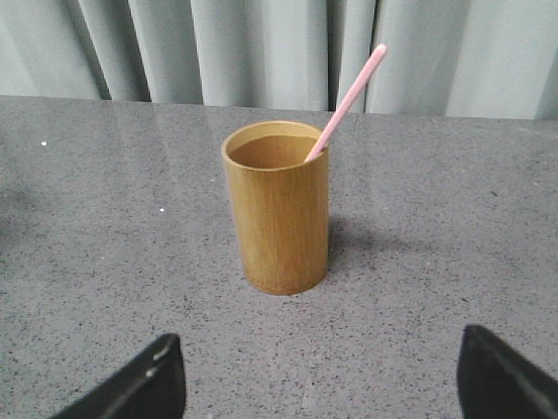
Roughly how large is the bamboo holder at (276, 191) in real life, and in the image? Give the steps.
Actual span ≈ 14.6 cm
Edges: (274, 121), (274, 294)
Apparent span = 294 − 121 = 173 px
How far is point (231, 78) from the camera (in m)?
0.73
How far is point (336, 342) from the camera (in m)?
0.39
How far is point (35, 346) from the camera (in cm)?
39.5
